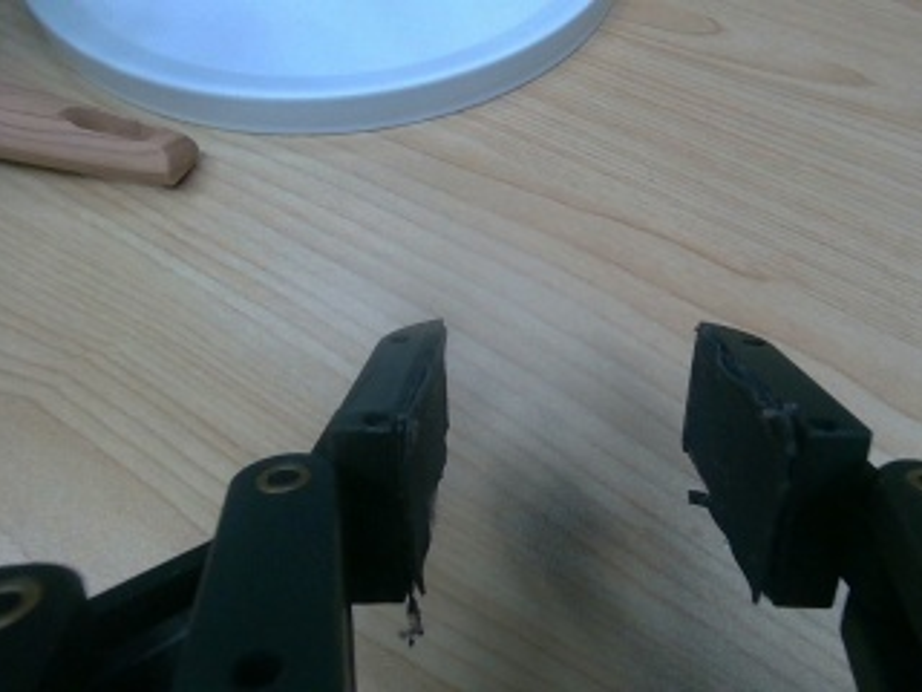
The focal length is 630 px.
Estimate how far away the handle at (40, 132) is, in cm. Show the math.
Physical size ≈ 1.7 cm
Edges: (33, 162), (49, 97)
Size in the image = √((49 - 33)² + (162 - 97)²) = 67 px
Distance from the camera = focal length × physical size / size in the image = 630 × 1.7 / 67 = 16.0 cm
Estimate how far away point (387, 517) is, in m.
0.074
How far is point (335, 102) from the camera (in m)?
0.173
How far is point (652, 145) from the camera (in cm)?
18.2
